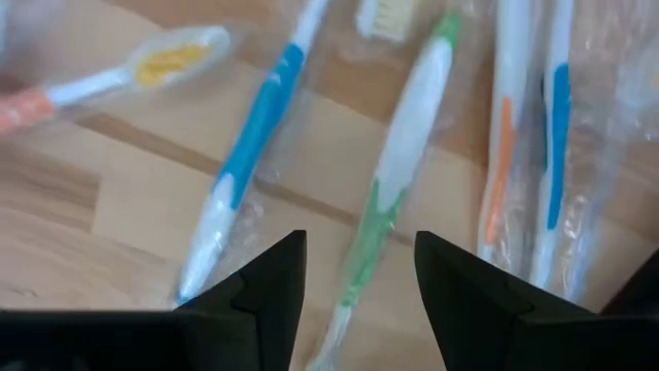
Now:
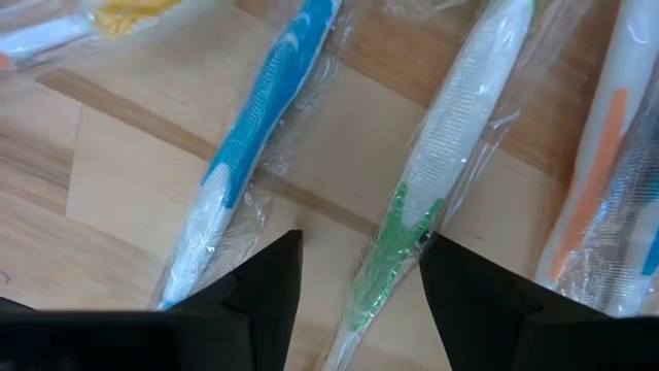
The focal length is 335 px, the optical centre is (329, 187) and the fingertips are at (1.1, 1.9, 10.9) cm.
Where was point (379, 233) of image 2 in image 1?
[361, 220]
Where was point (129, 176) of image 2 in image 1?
[148, 194]
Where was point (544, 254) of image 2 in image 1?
[480, 222]
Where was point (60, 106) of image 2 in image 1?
[93, 141]
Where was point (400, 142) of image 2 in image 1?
[365, 147]
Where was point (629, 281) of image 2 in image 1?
[541, 236]
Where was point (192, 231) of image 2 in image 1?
[204, 231]
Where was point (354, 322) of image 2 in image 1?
[345, 298]
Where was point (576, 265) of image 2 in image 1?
[501, 227]
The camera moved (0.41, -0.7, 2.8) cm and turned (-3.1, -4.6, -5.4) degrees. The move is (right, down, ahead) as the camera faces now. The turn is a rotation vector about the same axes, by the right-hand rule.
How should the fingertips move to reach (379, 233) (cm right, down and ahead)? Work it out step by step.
In image 1: (361, 220)
Lens distortion: small
With the camera's turn undone = (361, 220) rotated by (3.1, 4.6, 5.4) degrees = (386, 206)
Disparity in y = 206 - 233 = -27 px
Pixels from centre = 206 - 187 = 19 px
Depth = (focal length × move down - pixels from centre × move ahead) / disparity = (335 × (-0.7) - 19 × 2.8) / (-27) = (-234.5 - 53.2) / (-27) = -287.7 / (-27) = 10.7 cm
Right of the camera = (x - centre x) × depth / focal length = (379 - 329) × 10.7 / 335 = 1.6 cm
Down from the camera = (y - centre y) × depth / focal length = (233 - 187) × 10.7 / 335 = 1.5 cm
From the fingertips = (right, down, depth) - fingertips = (1.6, 1.5, 10.7) - (1.1, 1.9, 10.9) = (0.5, -0.4, -0.2) cm
Between the fingers? yes
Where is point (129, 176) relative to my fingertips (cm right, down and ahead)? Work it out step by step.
In image 1: (148, 194)
Lens distortion: small
With the camera's turn undone = (148, 194) rotated by (3.1, 4.6, 5.4) degrees = (182, 161)
Disparity in x = 182 - 129 = 53 px
Pixels from centre = 182 - 329 = -147 px
Depth = (focal length × move right - pixels from centre × move ahead) / disparity = (335 × 0.41 - (-147) × 2.8) / 53 = (137.35 - (-411.6)) / 53 = 548.95 / 53 = 10.4 cm
Right of the camera = (x - centre x) × depth / focal length = (129 - 329) × 10.4 / 335 = -6.2 cm
Down from the camera = (y - centre y) × depth / focal length = (176 - 187) × 10.4 / 335 = -0.3 cm
From the fingertips = (right, down, depth) - fingertips = (-6.2, -0.3, 10.4) - (1.1, 1.9, 10.9) = (-7.3, -2.2, -0.5) cm
Between the fingers? no
